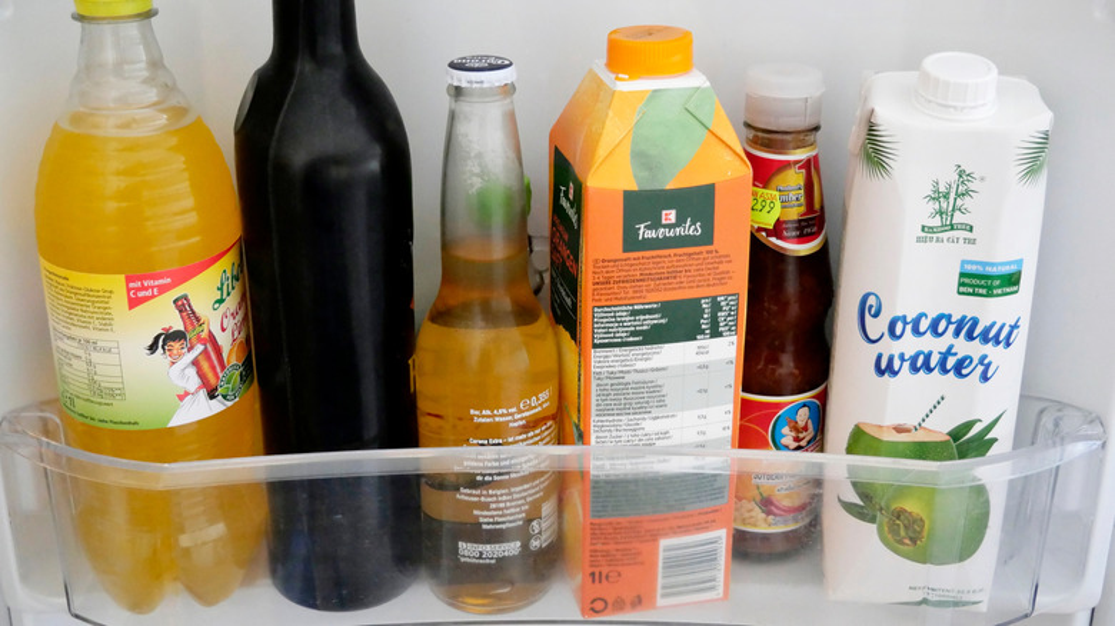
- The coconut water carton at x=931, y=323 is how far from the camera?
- It's about 76 cm away.
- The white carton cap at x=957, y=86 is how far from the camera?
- It's about 73 cm away.
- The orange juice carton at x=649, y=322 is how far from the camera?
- It's about 75 cm away.
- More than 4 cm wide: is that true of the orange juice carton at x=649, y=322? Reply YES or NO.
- YES.
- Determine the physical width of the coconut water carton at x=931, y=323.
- I'd say 8 cm.
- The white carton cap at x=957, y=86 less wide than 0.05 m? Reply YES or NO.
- YES.
